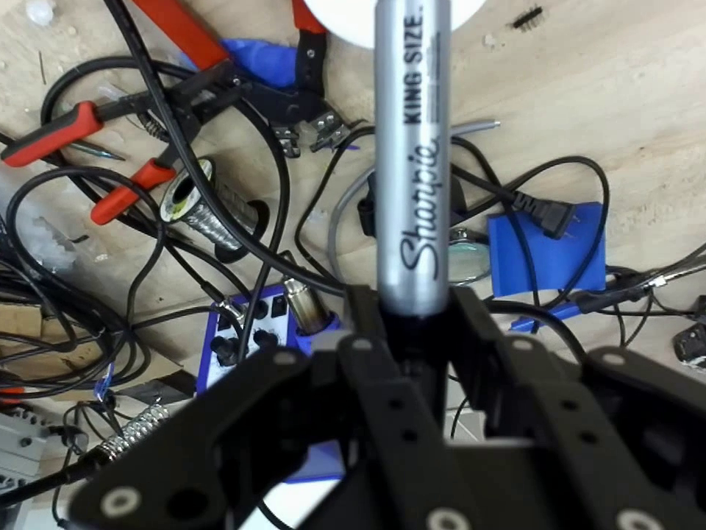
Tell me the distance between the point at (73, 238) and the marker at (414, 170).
approx. 35.7 centimeters
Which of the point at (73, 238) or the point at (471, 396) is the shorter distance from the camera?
the point at (471, 396)
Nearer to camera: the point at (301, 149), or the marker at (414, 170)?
the marker at (414, 170)
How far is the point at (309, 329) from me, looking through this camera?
approx. 39.8 centimeters
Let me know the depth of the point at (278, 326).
approx. 46.7 centimeters
